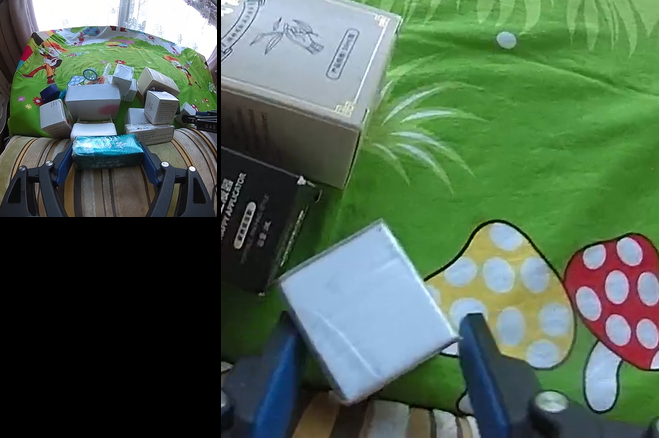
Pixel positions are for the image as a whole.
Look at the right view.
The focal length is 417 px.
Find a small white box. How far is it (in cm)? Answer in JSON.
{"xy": [371, 310], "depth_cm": 10.6}
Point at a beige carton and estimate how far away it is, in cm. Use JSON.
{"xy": [260, 64], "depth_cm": 11.9}
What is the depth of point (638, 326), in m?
0.141
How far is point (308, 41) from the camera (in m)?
0.125
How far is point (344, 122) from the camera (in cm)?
11.9
